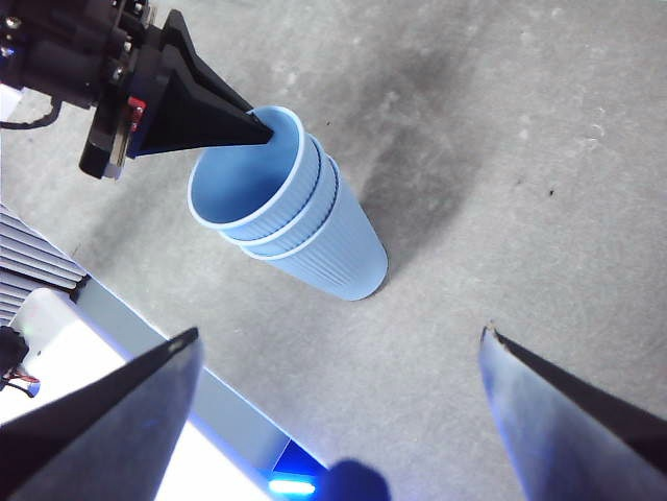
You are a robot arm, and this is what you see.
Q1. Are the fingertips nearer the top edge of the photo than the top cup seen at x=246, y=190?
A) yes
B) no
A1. B

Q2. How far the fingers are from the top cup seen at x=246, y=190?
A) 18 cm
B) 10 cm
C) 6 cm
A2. A

